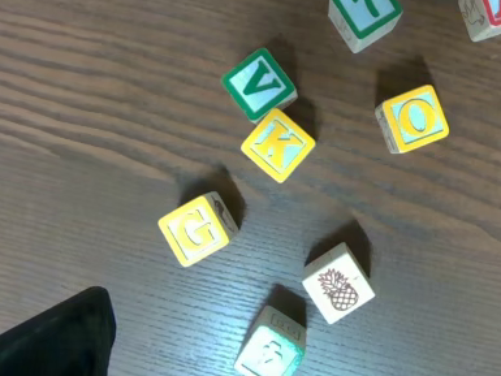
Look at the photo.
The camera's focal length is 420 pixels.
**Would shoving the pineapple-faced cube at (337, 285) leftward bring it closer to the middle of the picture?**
yes

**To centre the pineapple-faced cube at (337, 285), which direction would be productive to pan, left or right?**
right

